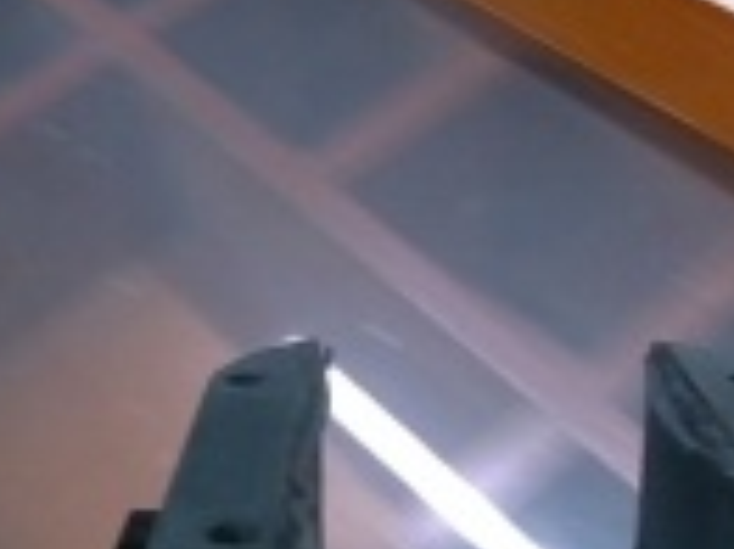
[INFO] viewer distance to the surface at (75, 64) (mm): 258
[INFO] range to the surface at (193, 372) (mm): 206
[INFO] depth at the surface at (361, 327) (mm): 205
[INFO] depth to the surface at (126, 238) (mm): 226
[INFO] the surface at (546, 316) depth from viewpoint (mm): 199
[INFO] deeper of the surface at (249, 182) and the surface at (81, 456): surface at (249, 182)
